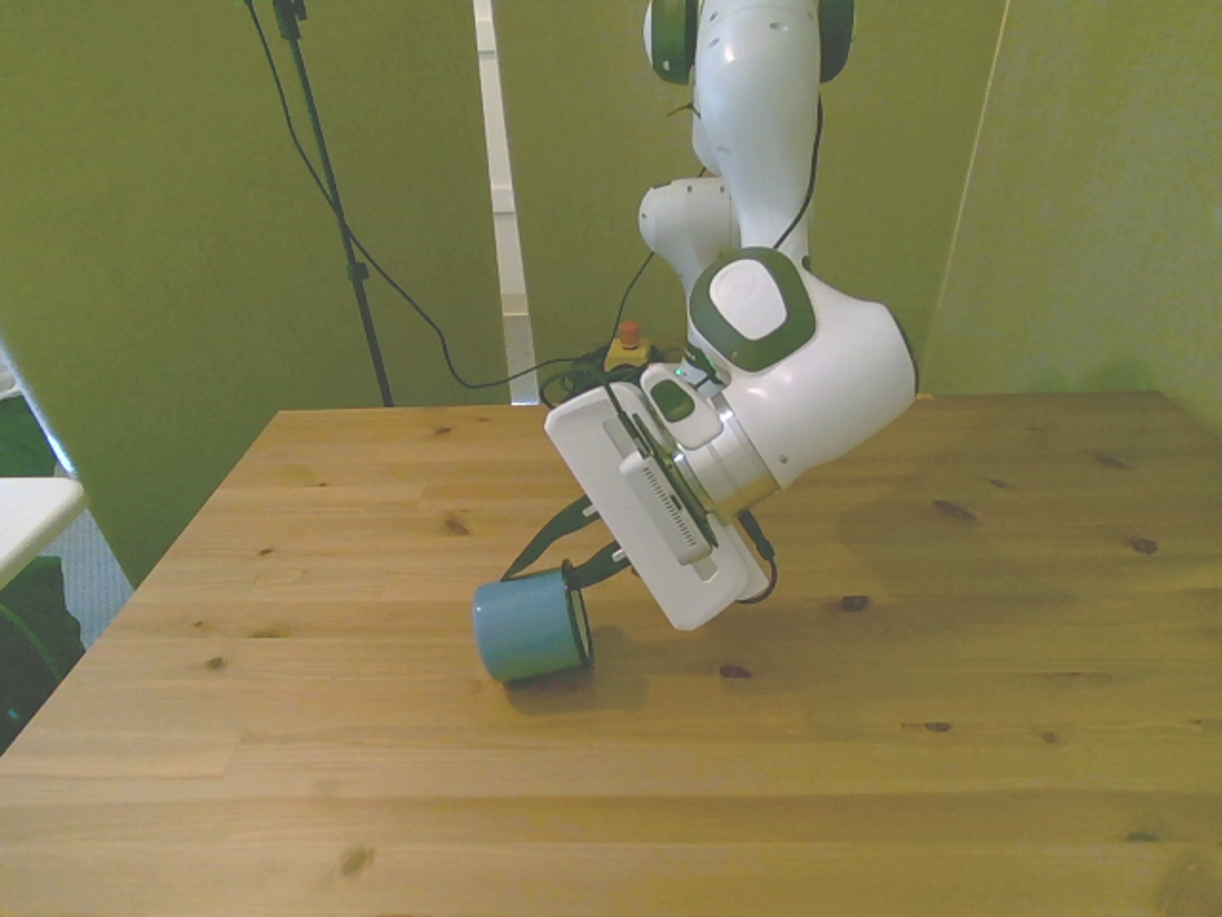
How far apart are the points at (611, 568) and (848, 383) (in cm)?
22.1
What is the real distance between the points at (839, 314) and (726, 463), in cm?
13.1
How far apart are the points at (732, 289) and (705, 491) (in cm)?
14.9
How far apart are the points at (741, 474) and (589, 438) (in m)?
0.116
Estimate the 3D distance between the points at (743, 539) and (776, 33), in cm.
40.7
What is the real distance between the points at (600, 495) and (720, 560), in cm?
10.2
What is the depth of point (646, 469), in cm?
56.1
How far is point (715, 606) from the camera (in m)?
0.565
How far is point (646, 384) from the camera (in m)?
0.536
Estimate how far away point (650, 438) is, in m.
0.547
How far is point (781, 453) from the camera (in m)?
0.523
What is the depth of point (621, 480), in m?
0.562
